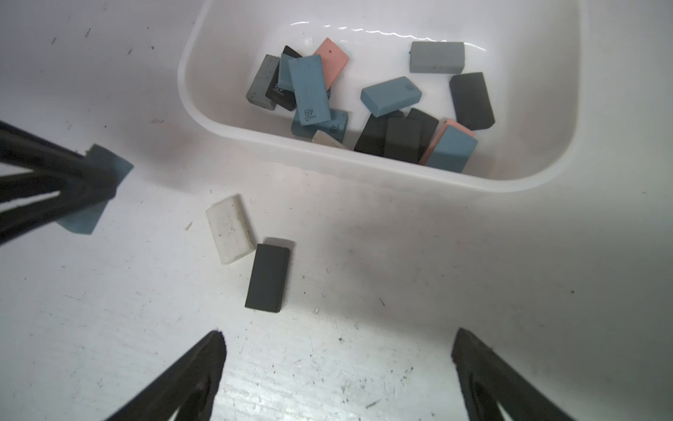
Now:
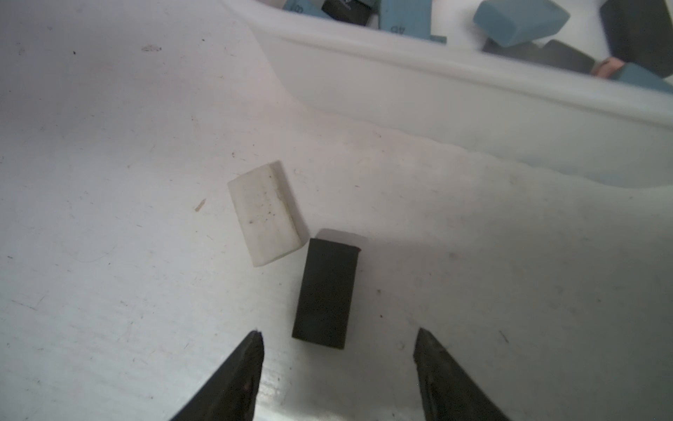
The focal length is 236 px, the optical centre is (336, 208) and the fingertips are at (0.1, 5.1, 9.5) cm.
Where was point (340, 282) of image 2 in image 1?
[275, 271]
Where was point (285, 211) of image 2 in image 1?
[242, 227]
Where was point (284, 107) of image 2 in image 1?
[244, 158]
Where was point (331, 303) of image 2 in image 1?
[269, 284]
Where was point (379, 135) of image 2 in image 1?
[306, 174]
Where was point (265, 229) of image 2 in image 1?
[229, 239]
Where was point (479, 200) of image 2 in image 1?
[369, 214]
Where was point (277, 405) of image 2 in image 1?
[237, 353]
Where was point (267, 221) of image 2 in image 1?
[230, 234]
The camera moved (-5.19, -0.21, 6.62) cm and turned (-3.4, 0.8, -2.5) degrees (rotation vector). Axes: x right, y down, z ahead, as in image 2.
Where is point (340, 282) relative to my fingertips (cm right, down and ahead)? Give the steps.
In image 1: (275, 271)
Lens distortion: small
Without the rotation = (275, 271) rotated by (3.4, -0.8, 2.5) degrees = (270, 254)
Disparity in x = 270 - 340 = -70 px
Pixels from centre = 270 - 336 = -66 px
Depth = (focal length × move right - pixels from centre × move ahead) / disparity = (236 × (-5.19) - (-66) × 6.62) / (-70) = (-1224.84 - (-436.92)) / (-70) = -787.92 / (-70) = 11.3 cm
Right of the camera ≈ 0.2 cm
Down from the camera ≈ 3.3 cm
From the fingertips = (right, down, depth) - fingertips = (0.2, 3.3, 11.3) - (0.1, 5.1, 9.5) = (0.1, -1.8, 1.8) cm
Would closing now pinch that exact spot? no
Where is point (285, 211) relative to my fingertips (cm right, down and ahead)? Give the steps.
In image 1: (242, 227)
Lens distortion: small
Without the rotation = (242, 227) rotated by (3.4, -0.8, 2.5) degrees = (238, 209)
Disparity in x = 238 - 285 = -47 px
Pixels from centre = 238 - 336 = -98 px
Depth = (focal length × move right - pixels from centre × move ahead) / disparity = (236 × (-5.19) - (-98) × 6.62) / (-47) = (-1224.84 - (-648.76)) / (-47) = -576.08 / (-47) = 12.3 cm
Right of the camera = (x - centre x) × depth / focal length = (285 - 336) × 12.3 / 236 = -2.7 cm
Down from the camera = (y - centre y) × depth / focal length = (211 - 208) × 12.3 / 236 = 0.2 cm
From the fingertips = (right, down, depth) - fingertips = (-2.7, 0.2, 12.3) - (0.1, 5.1, 9.5) = (-2.8, -4.9, 2.8) cm
Would closing now pinch that exact spot? no
